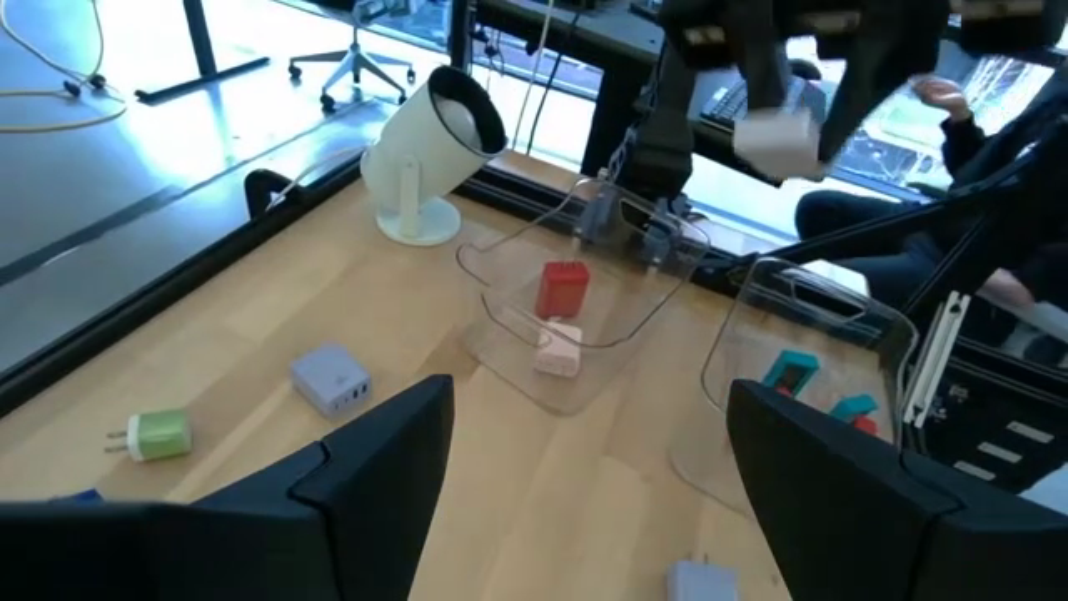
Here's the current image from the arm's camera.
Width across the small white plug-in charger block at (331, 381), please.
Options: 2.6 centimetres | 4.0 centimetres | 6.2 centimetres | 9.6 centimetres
6.2 centimetres
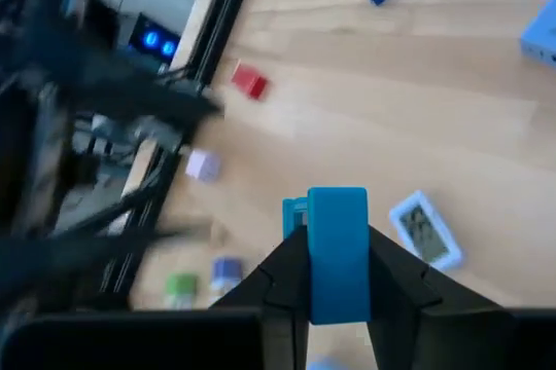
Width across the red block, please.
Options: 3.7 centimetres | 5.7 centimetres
3.7 centimetres
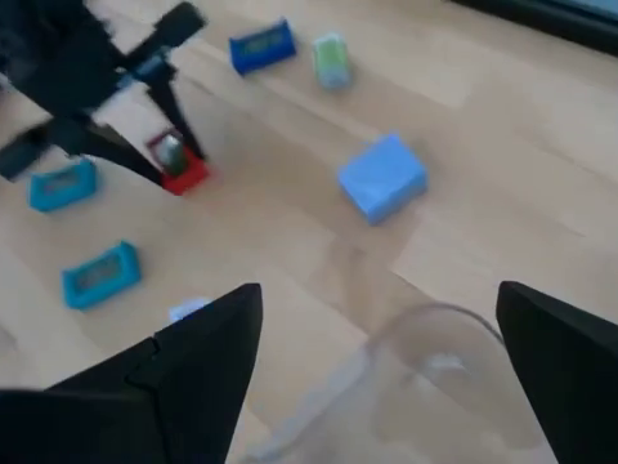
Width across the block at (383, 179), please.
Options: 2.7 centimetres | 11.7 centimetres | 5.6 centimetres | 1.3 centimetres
5.6 centimetres
